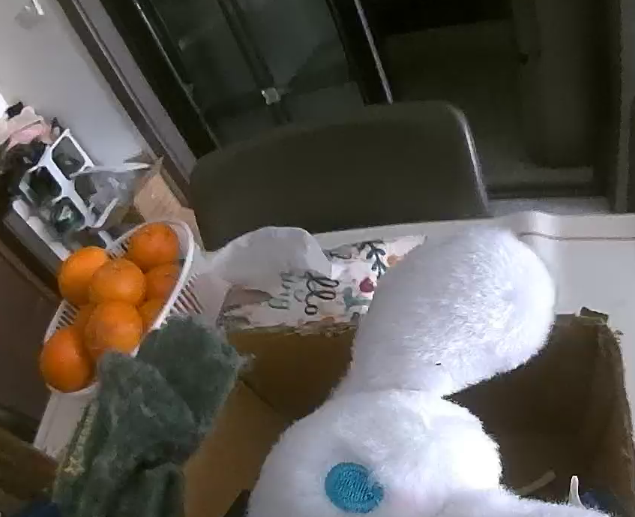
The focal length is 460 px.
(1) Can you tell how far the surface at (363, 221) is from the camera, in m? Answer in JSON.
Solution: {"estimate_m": 0.528}
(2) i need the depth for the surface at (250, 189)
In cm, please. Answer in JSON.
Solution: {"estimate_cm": 57.1}
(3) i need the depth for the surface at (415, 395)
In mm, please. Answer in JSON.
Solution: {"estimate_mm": 86}
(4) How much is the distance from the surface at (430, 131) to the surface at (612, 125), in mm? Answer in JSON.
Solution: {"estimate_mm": 1088}
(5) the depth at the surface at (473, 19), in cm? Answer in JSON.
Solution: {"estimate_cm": 252.4}
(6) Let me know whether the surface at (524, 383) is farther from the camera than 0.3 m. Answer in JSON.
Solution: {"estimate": false}
